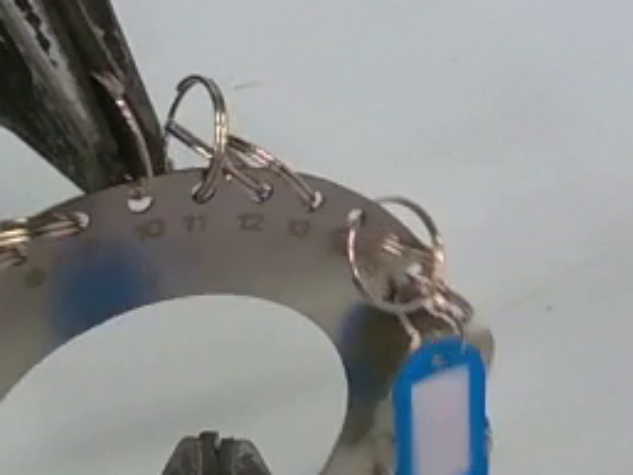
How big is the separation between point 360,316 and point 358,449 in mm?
30

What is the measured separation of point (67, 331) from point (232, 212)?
0.125 feet

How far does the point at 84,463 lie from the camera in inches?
15.99

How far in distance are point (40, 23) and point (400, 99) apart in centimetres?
45.5

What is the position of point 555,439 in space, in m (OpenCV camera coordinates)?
(0.113, 0.096, 0.462)

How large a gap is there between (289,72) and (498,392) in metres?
0.244

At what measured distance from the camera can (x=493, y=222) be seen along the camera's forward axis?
1.809 ft

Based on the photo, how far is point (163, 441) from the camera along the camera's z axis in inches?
16.62

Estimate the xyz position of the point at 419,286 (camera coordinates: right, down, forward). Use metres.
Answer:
(0.021, 0.011, 0.204)

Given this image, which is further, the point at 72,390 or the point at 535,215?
the point at 535,215

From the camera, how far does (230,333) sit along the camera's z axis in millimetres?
467

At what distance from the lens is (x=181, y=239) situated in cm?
17.9

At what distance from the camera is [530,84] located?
0.639 m

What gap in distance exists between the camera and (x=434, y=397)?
203 millimetres

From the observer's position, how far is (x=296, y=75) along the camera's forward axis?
1.984ft

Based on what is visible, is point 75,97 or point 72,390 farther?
point 72,390

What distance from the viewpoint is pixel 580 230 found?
559 mm

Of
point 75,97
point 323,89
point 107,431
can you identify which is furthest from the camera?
point 323,89

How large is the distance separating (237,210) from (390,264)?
3.6 cm

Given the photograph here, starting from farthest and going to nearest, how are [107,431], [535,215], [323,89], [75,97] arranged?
[323,89] → [535,215] → [107,431] → [75,97]

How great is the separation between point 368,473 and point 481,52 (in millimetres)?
485

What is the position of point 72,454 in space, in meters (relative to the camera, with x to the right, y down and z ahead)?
(-0.107, 0.095, 0.407)
